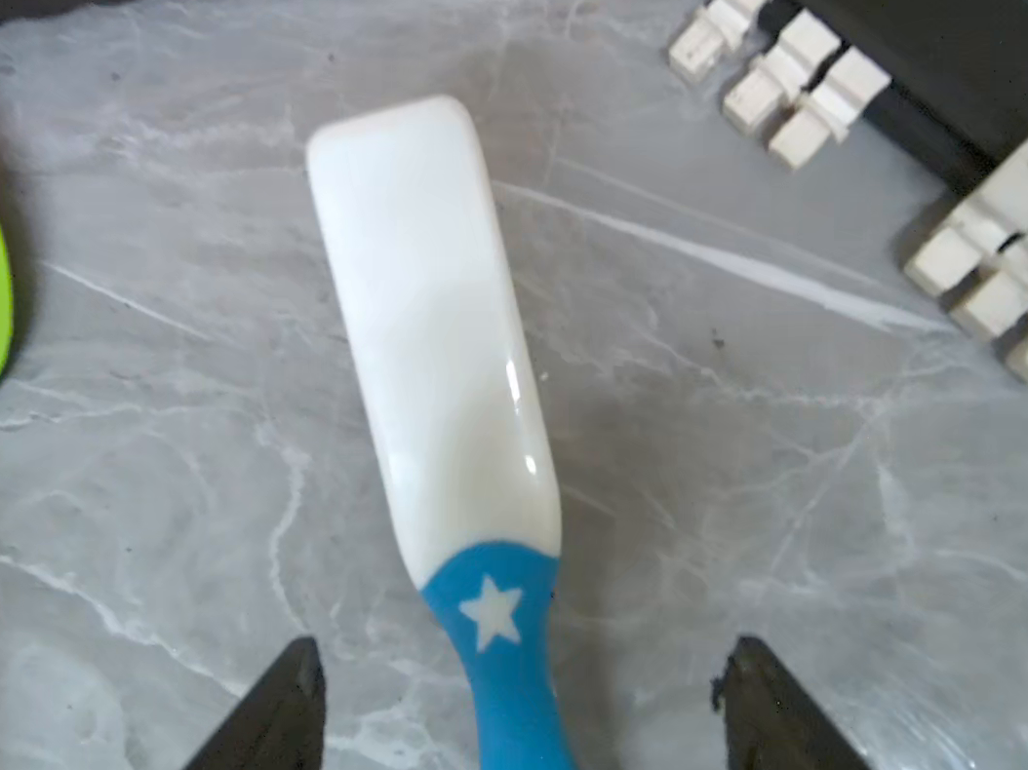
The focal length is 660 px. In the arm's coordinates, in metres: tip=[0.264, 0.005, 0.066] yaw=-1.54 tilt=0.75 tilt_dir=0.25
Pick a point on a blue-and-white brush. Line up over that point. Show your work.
Blue-and-white brush: at (437, 326)
Going straight down, the gripper lands at: (555, 630)
Offset right in the picture: about -0.020 m
Offset up in the picture: about 0.053 m
Picture right, in the arm's axes = (cos(yaw), sin(yaw)) = (cos(-1.54), sin(-1.54)) = (0.031, -1.000)
Picture up, in the arm's axes = (-sin(yaw), cos(yaw)) = (1.000, 0.031)
Move = offset right * picture right + offset up * picture up = -0.020 * (0.031, -1.000) + 0.053 * (1.000, 0.031) = (0.052, 0.022) m
Goal = tip + move = (0.264, 0.005) + (0.052, 0.022) = (0.316, 0.027) m
Distance to move = sqrt(0.052^2 + 0.022^2) = 0.056 m
Lined up before the move (within 0.02 m)? 0.056 >= 0.02, so no
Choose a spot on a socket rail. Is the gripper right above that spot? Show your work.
Socket rail: at (1004, 12)
Going straight down, the gripper lands at: (555, 630)
Offset right in the picture: about 0.100 m
Offset up in the picture: about 0.120 m
Picture right, in the arm's axes = (cos(yaw), sin(yaw)) = (cos(-1.54), sin(-1.54)) = (0.031, -1.000)
Picture up, in the arm's axes = (-sin(yaw), cos(yaw)) = (1.000, 0.031)
Move = offset right * picture right + offset up * picture up = 0.100 * (0.031, -1.000) + 0.120 * (1.000, 0.031) = (0.123, -0.096) m
Goal = tip + move = (0.264, 0.005) + (0.123, -0.096) = (0.387, -0.091) m
Distance to move = sqrt(0.123^2 + (-0.096)^2) = 0.156 m
Lined up (within 0.02 m)? 0.156 >= 0.02, so no
